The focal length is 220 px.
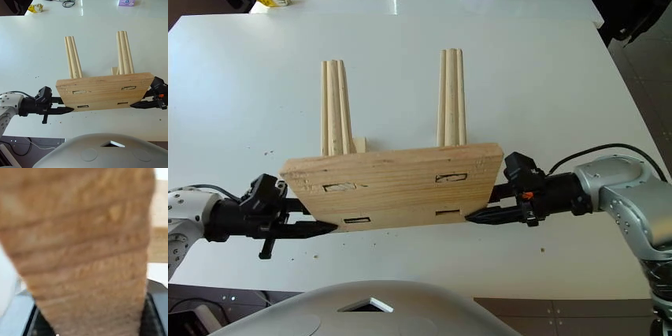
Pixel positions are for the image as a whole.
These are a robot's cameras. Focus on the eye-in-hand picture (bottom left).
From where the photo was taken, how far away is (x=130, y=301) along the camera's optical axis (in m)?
0.066

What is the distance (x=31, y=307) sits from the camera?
0.068 m

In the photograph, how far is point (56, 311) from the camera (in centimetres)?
6.6

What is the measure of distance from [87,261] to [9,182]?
2.5cm

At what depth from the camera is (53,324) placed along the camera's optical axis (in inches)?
2.76

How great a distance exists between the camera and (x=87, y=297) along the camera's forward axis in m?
0.063

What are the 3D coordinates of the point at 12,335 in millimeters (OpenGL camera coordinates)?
(-19, -23, -61)

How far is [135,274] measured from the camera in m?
0.059

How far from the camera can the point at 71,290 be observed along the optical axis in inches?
2.39

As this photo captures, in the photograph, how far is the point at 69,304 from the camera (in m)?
0.064

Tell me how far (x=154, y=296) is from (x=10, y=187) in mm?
52

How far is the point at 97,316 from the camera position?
6.9cm

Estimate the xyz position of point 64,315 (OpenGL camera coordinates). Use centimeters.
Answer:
(-0.6, -1.9, -6.7)

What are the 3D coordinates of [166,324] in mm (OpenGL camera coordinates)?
(23, -20, -60)

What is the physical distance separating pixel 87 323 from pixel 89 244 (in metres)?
0.030

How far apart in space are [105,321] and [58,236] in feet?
0.115
